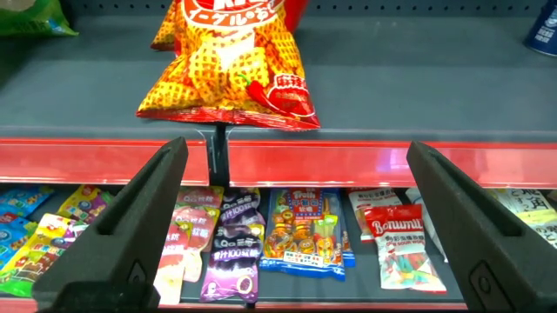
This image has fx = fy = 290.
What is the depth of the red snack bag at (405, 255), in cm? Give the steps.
Real size ≈ 17.3 cm
Endpoints: (394, 206), (413, 288)
Size in pixels = √((413 - 394)² + (288 - 206)²) = 84 px
Distance from the camera = focal length × real size / size in pixels = 290 × 17.3 / 84 = 59.7 cm
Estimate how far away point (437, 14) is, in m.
0.450
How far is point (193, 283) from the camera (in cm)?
54.3
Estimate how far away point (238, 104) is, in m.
0.218
